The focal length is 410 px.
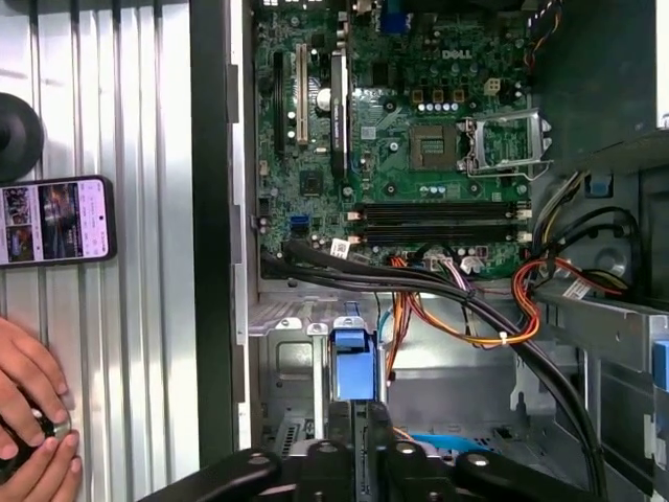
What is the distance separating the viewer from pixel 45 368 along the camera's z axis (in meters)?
0.378

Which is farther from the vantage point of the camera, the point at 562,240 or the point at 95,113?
the point at 95,113

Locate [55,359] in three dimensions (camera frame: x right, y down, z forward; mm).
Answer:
(-269, 100, 394)

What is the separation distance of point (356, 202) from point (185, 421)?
0.870 ft

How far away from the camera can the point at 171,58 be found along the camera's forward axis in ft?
1.279

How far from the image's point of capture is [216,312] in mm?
219

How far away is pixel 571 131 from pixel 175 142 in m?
0.343

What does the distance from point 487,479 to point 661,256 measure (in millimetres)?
356

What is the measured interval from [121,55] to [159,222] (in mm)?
162

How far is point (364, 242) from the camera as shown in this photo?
1.202 feet

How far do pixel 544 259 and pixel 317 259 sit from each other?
18.5 cm

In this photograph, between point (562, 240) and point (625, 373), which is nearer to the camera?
point (625, 373)

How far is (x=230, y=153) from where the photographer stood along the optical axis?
22.0 cm

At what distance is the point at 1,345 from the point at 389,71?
42.3 cm

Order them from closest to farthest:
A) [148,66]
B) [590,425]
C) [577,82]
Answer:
[590,425] → [577,82] → [148,66]

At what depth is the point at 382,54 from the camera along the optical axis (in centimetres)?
37.1

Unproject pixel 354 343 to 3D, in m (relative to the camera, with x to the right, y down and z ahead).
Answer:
(0.011, 0.049, 0.231)

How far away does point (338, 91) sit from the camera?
304 mm

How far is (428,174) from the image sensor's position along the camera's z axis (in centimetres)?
37.2

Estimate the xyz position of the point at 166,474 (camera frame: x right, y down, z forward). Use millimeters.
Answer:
(-162, 211, 395)

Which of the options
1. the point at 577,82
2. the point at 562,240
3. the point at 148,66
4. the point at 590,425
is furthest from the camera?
the point at 148,66

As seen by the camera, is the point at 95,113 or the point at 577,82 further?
the point at 95,113

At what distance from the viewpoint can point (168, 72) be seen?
1.279ft
